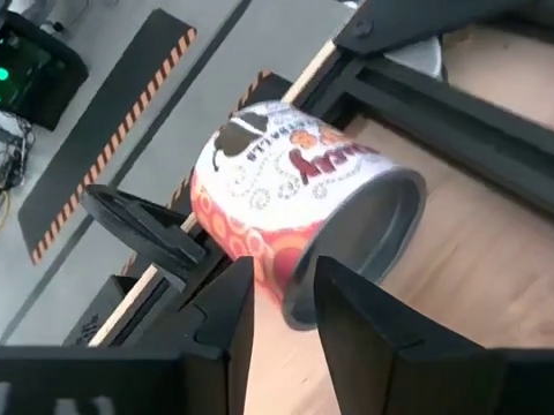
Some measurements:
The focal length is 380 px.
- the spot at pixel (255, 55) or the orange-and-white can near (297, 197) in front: The orange-and-white can near (297, 197).
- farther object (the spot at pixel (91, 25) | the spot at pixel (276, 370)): The spot at pixel (91, 25).
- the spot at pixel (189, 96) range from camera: 1.8 metres.
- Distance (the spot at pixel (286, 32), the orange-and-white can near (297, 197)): 1.7 metres.
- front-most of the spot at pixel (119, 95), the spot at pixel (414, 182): The spot at pixel (414, 182).
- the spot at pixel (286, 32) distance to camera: 1.6 metres.
